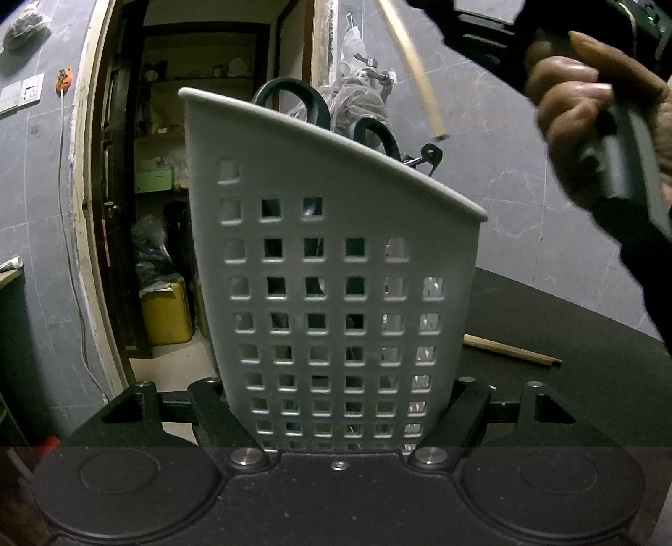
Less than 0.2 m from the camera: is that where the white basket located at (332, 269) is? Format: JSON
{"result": true}

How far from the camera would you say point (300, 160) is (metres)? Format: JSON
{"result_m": 0.07}

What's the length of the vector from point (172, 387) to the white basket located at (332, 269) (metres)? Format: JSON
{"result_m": 1.51}

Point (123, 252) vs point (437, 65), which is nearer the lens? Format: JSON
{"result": "point (437, 65)"}

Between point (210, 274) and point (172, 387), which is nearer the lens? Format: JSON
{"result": "point (210, 274)"}

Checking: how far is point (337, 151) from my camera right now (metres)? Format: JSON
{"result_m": 0.07}

